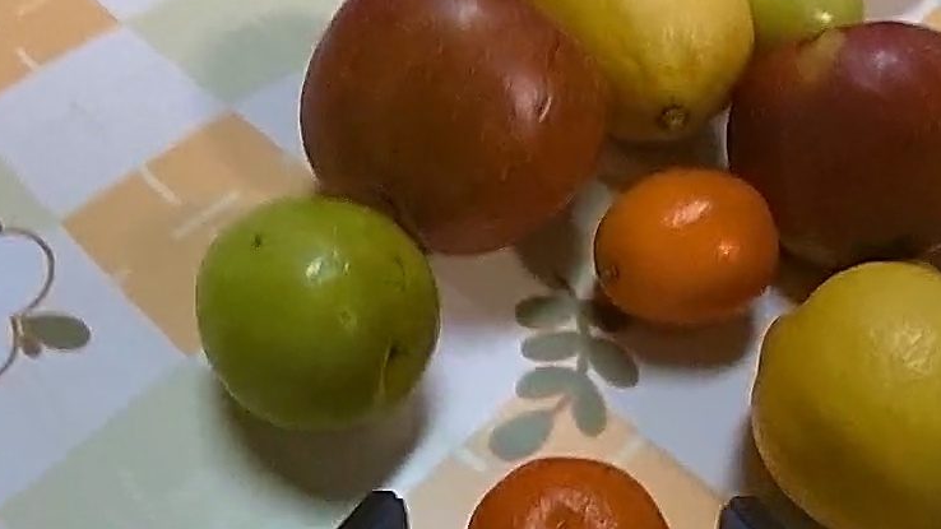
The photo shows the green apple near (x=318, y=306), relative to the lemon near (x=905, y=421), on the left.
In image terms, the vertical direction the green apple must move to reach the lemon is down.
